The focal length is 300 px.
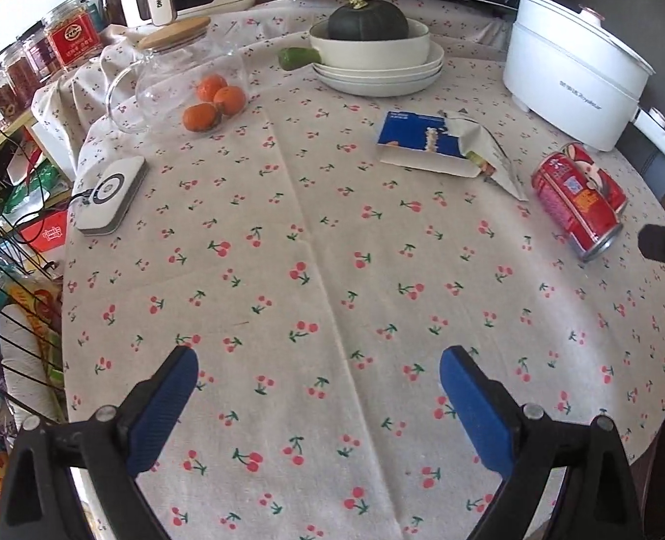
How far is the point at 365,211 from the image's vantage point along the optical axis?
0.231 meters

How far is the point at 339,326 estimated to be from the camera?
7.28 inches

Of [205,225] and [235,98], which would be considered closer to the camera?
[205,225]

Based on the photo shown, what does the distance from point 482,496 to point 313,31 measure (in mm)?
473

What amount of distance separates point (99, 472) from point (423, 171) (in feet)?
0.935

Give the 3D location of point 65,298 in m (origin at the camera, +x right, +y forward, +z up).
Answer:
(-0.239, 0.191, -0.027)

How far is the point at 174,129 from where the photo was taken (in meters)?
0.295

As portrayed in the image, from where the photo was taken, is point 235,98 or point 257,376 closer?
point 257,376

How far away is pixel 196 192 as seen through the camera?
0.244 meters

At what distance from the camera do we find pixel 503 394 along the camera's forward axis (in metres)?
0.076

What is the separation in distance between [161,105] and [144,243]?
168mm

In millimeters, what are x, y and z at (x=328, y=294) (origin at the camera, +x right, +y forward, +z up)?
(-2, 196, -16)

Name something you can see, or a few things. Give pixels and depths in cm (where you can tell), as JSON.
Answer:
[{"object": "white scale", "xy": [110, 192], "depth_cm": 23.3}, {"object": "flat blue carton", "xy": [417, 141], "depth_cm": 23.7}, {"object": "torn white snack wrapper", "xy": [484, 148], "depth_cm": 21.1}, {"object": "glass jug", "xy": [174, 85]}]

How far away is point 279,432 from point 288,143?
0.809 ft

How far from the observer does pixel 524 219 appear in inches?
8.33

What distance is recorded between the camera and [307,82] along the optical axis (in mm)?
326

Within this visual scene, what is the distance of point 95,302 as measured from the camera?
0.190 metres

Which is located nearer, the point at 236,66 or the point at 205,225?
the point at 205,225
